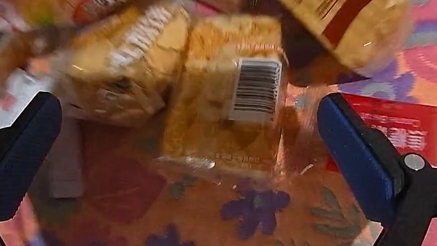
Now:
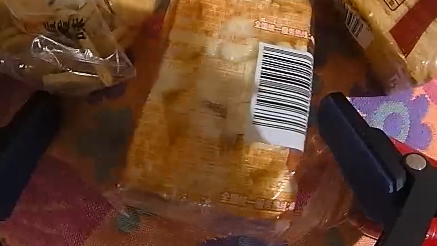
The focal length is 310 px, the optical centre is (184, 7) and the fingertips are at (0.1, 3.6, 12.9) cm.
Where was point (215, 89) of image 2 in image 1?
[213, 92]
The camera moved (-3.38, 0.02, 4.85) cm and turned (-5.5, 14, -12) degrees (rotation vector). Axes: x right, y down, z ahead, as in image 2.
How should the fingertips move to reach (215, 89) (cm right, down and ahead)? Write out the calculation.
Same point in image 1: (213, 92)
Lens distortion: small
Corrected for the turn = (213, 92) rotated by (5.5, -14, 12) degrees = (122, 58)
Disparity in x = 122 - 215 = -93 px
Pixels from centre = 122 - 184 = -62 px
Depth = (focal length · move right - pixels from centre · move ahead) / disparity = (310 · (-3.38) - (-62) · 4.85) / (-93) = (-1047.8 - (-300.7)) / (-93) = -747.1 / (-93) = 8.0 cm
Right of the camera = (x - centre x) · depth / focal length = (215 - 184) · 8.0 / 310 = 0.8 cm
Down from the camera = (y - centre y) · depth / focal length = (89 - 7) · 8.0 / 310 = 2.1 cm
From the fingertips = (right, down, depth) - fingertips = (0.8, 2.1, 8.0) - (0.1, 3.6, 12.9) = (0.7, -1.5, -4.9) cm
Would the fingertips close on that exact spot? no
